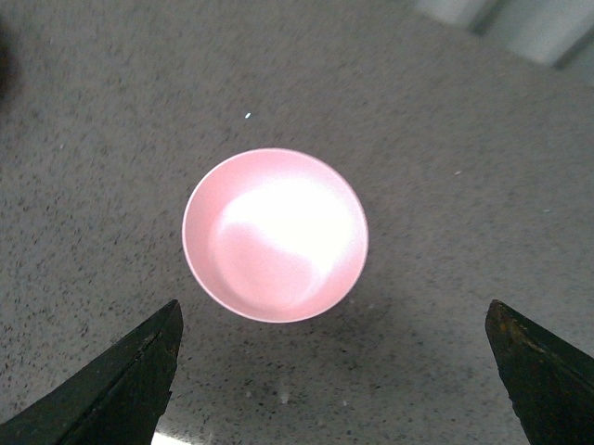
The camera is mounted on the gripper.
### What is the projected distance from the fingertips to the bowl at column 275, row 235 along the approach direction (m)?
0.167 metres more.

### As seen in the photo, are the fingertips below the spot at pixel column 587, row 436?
No.

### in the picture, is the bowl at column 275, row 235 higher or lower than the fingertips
The bowl at column 275, row 235 is higher in the picture.

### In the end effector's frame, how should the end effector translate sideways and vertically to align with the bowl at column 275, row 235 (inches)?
Go 1.0 inches to the left and 3.1 inches down.

